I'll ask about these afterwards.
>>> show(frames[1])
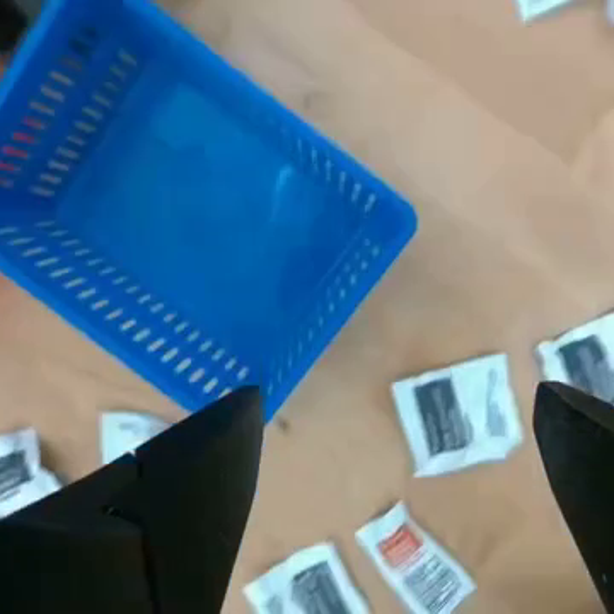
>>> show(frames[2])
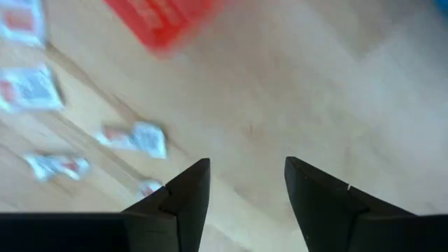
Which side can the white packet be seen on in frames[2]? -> left
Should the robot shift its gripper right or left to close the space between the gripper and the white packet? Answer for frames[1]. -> right
